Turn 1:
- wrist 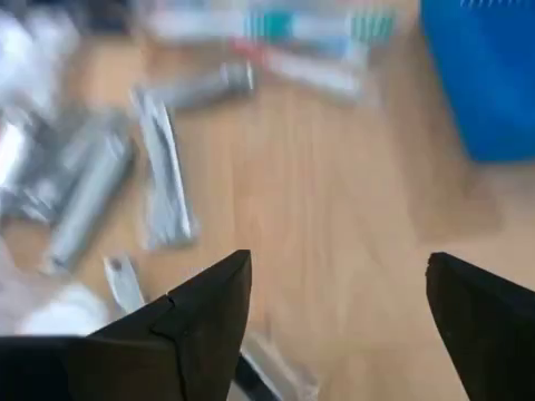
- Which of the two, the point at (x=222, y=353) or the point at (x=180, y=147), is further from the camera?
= point at (x=180, y=147)
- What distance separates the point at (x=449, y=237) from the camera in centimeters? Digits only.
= 17.3
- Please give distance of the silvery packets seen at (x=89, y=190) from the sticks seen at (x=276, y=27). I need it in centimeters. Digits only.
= 14.9
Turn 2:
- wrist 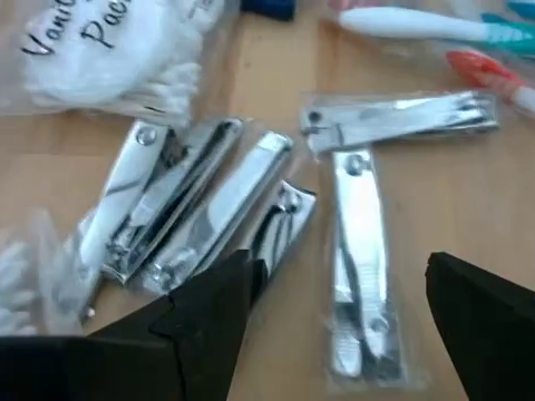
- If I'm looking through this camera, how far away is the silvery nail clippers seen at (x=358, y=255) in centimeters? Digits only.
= 12.3
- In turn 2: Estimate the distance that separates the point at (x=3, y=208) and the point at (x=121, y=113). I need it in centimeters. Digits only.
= 6.1
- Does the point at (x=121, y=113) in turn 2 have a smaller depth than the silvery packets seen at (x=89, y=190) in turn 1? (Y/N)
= Y
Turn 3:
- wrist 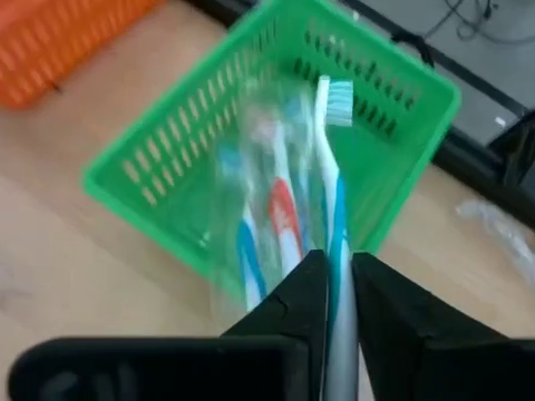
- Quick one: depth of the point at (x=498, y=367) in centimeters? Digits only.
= 3.7
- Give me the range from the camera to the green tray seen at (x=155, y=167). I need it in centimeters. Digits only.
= 17.4
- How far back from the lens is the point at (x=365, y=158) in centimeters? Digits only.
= 22.1
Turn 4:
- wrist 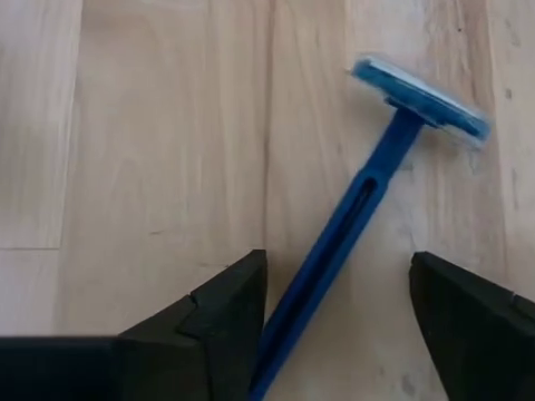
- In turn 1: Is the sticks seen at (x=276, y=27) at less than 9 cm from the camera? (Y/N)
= N
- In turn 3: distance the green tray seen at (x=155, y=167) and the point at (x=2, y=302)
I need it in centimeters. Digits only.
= 9.5
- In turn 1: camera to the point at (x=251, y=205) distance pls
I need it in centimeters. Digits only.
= 19.3
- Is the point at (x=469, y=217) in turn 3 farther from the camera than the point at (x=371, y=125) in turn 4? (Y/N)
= Y
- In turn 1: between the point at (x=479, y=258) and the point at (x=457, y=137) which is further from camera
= point at (x=457, y=137)
